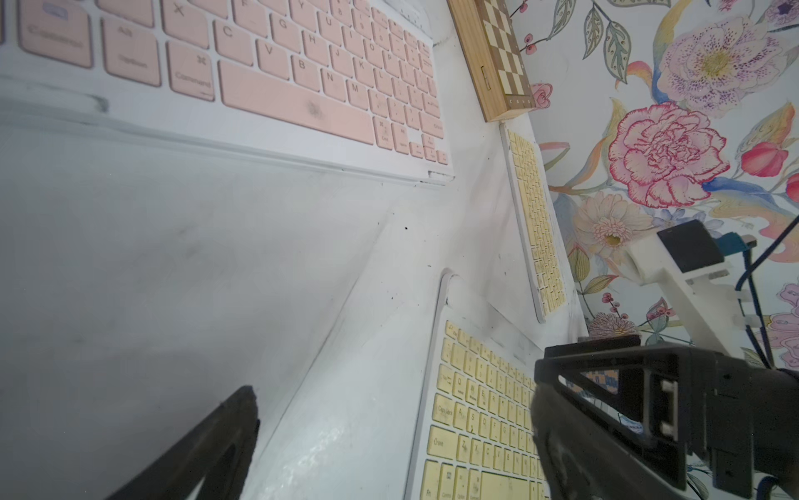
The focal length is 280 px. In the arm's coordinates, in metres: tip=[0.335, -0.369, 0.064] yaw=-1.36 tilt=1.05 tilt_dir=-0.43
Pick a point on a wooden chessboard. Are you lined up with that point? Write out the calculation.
Wooden chessboard: pixel (484, 26)
Going straight down, the gripper lands at: (319, 386)
Gap right in the picture ≈ 0.153 m
Gap up in the picture ≈ 0.320 m
Picture right, in the arm's axes = (cos(yaw), sin(yaw)) = (cos(-1.36), sin(-1.36)) = (0.209, -0.978)
Picture up, in the arm's axes = (-sin(yaw), cos(yaw)) = (0.978, 0.209)
Move = gap right × picture right + gap up × picture up = 0.153 × (0.209, -0.978) + 0.320 × (0.978, 0.209) = (0.345, -0.083) m
New position = tip + move = (0.335, -0.369) + (0.345, -0.083) = (0.680, -0.452) m
Length of the move = √(0.345² + (-0.083)²) = 0.355 m
Lined up (within 0.02 m)? 0.355 ≥ 0.02, so no
